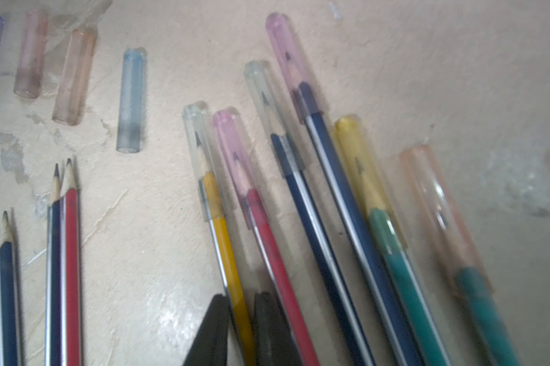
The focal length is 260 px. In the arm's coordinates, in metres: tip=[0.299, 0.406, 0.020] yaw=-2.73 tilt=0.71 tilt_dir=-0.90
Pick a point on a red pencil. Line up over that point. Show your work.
Red pencil: at (71, 340)
Going straight down, the gripper lands at: (243, 313)
Offset right in the image ≈ -0.077 m
Offset up in the image ≈ -0.016 m
Image right, in the arm's axes = (cos(yaw), sin(yaw)) = (cos(-2.73), sin(-2.73)) = (-0.916, -0.400)
Image up, in the arm's axes = (-sin(yaw), cos(yaw)) = (0.400, -0.916)
Move = offset right * image right + offset up * image up = -0.077 * (-0.916, -0.400) + (-0.016) * (0.400, -0.916) = (0.064, 0.045) m
Goal = tip + move = (0.299, 0.406) + (0.064, 0.045) = (0.363, 0.451) m
Length of the move = sqrt(0.064^2 + 0.045^2) = 0.078 m
Already lined up (within 0.02 m)? 0.078 >= 0.02, so no
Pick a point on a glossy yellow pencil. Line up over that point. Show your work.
Glossy yellow pencil: at (194, 124)
Going straight down, the gripper lands at: (243, 313)
Offset right in the image ≈ -0.024 m
Offset up in the image ≈ 0.073 m
Image right, in the arm's axes = (cos(yaw), sin(yaw)) = (cos(-2.73), sin(-2.73)) = (-0.916, -0.400)
Image up, in the arm's axes = (-sin(yaw), cos(yaw)) = (0.400, -0.916)
Move = offset right * image right + offset up * image up = -0.024 * (-0.916, -0.400) + 0.073 * (0.400, -0.916) = (0.051, -0.057) m
Goal = tip + move = (0.299, 0.406) + (0.051, -0.057) = (0.350, 0.349) m
Length of the move = sqrt(0.051^2 + (-0.057)^2) = 0.076 m
Already lined up (within 0.02 m)? 0.076 >= 0.02, so no
